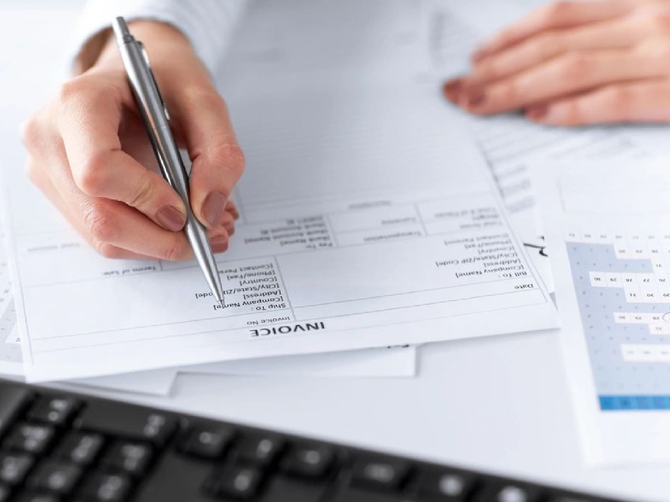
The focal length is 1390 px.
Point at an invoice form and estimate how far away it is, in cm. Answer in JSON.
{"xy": [296, 245], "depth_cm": 60.9}
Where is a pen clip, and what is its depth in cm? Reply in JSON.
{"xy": [153, 78], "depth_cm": 61.2}
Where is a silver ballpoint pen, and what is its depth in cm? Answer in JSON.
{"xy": [164, 144], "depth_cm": 59.8}
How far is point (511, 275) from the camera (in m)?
0.582
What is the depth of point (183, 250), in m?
0.594
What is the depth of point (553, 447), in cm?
51.4
